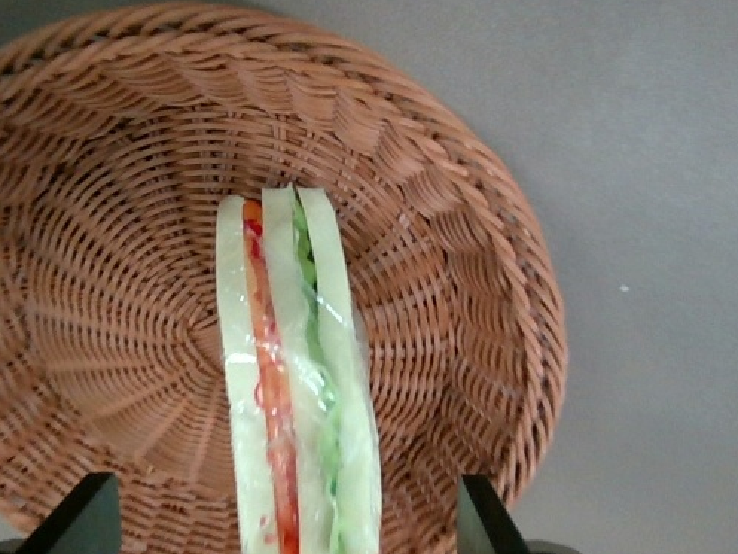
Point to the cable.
There isn't a cable in this view.
Depth to the sandwich, please.
19.5 cm or so.
Give me the range from the camera to the spot at pixel [188, 64].
It's 20.1 cm away.
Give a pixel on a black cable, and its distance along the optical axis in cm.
I can't see the black cable here.
Find the depth of the basket @ [33, 274].
It's roughly 26.9 cm from the lens.
